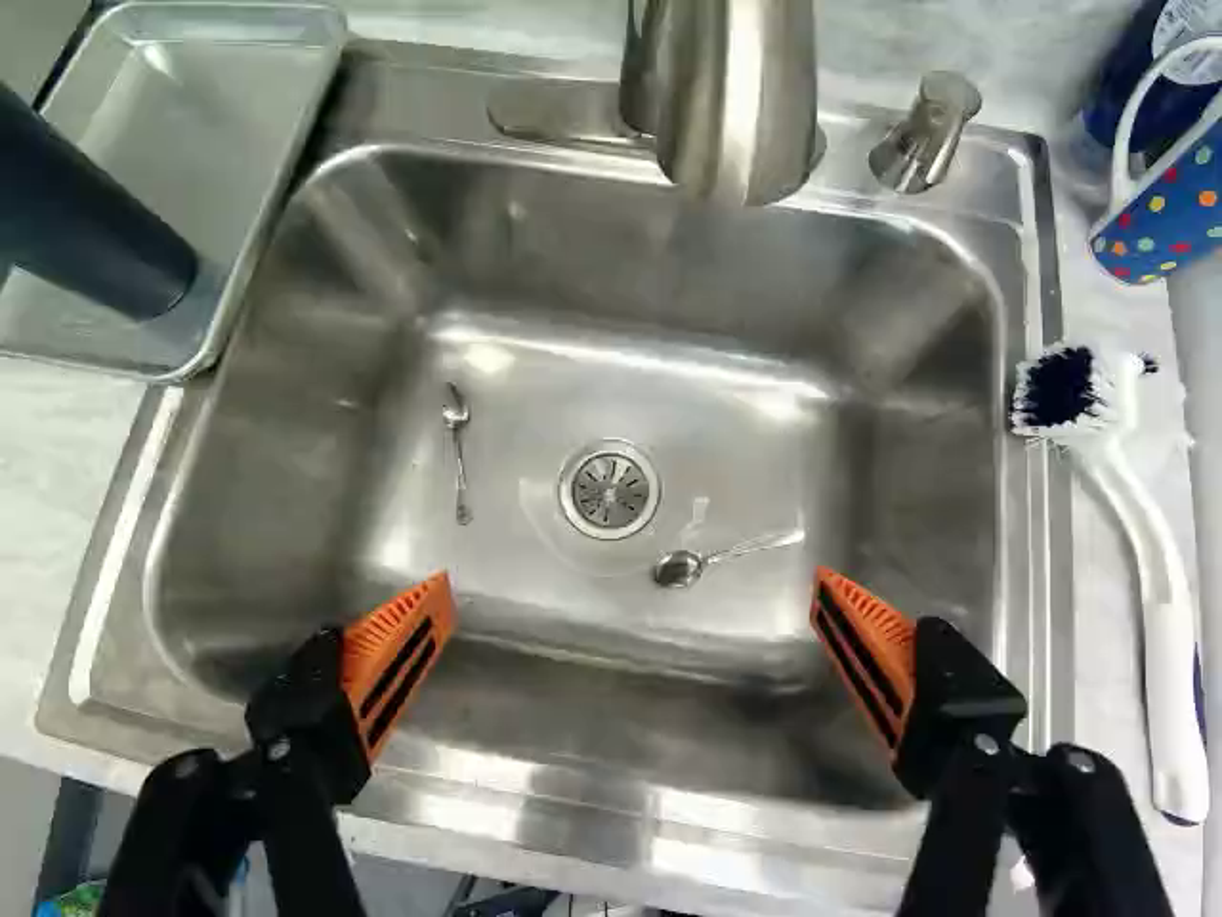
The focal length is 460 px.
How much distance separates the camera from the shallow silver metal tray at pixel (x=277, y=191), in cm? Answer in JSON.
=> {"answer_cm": 31.9}
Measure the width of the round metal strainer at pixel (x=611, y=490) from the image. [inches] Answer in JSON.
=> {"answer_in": 4.4}
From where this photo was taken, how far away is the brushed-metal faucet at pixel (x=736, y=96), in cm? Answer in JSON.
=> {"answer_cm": 13.2}
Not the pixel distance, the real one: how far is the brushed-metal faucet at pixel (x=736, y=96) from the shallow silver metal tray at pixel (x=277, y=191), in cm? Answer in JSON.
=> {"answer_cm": 35.0}
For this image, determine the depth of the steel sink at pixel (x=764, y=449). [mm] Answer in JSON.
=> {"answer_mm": 518}
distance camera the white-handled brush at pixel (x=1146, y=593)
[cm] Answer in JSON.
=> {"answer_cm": 26.7}
